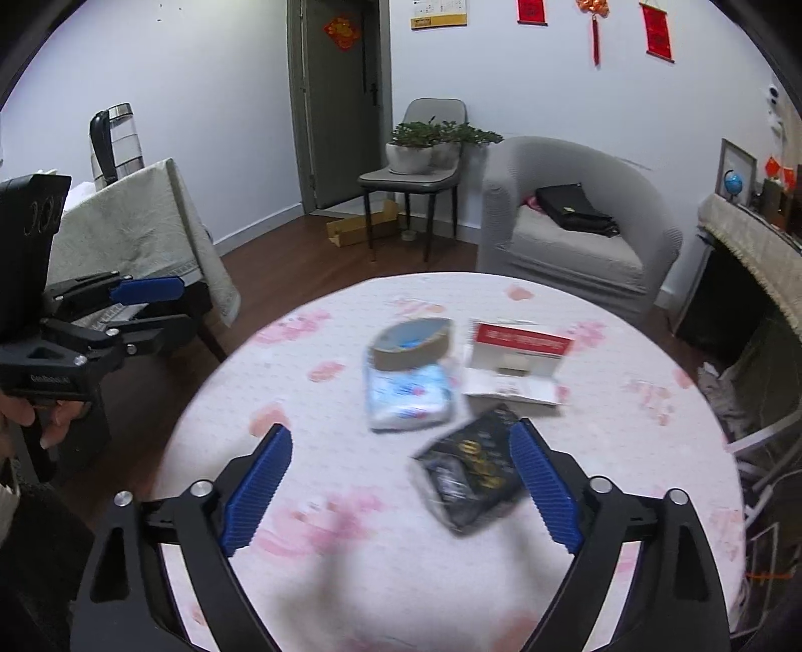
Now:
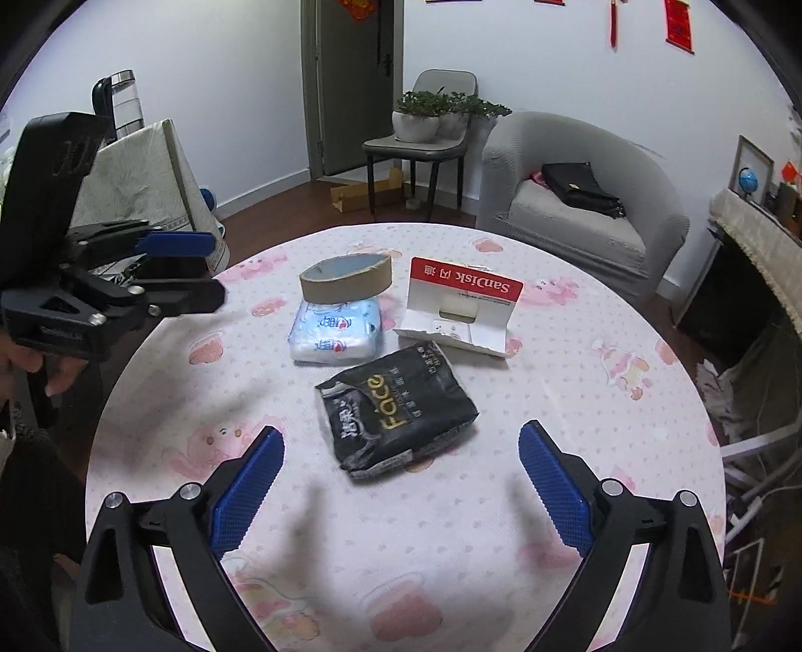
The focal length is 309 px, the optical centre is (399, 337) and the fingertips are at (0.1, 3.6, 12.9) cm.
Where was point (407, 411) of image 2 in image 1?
[502, 470]
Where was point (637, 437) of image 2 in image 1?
[668, 457]
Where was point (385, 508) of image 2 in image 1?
[485, 552]
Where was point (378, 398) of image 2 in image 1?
[474, 462]
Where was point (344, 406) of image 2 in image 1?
[445, 473]
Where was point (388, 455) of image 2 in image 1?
[487, 508]
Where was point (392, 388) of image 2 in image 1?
[484, 451]
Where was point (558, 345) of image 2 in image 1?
[597, 387]
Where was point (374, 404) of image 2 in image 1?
[472, 467]
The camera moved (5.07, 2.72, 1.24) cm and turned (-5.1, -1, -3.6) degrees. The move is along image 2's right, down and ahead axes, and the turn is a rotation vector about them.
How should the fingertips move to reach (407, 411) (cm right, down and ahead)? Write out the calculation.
Match in image 1: (502, 470)
Lens distortion: too large to triangulate
Depth by eye: about 14.6 cm
Right of the camera = (x - centre x) * depth / focal length = (407 - 399) * 14.6 / 309 = 0.4 cm
Down from the camera = (y - centre y) * depth / focal length = (411 - 337) * 14.6 / 309 = 3.5 cm
Offset = (right, down, depth) - fingertips = (0.4, 3.5, 14.6) - (0.1, 3.6, 12.9) = (0.3, -0.1, 1.7) cm
Between the fingers? no
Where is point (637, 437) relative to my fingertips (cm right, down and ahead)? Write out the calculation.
Match in image 1: (668, 457)
Lens distortion: too large to triangulate
Depth by eye: about 14.9 cm
Right of the camera: about 15.5 cm
Down from the camera: about 6.5 cm
Offset = (right, down, depth) - fingertips = (15.5, 6.5, 14.9) - (0.1, 3.6, 12.9) = (15.4, 2.9, 2.0) cm
Between the fingers? no
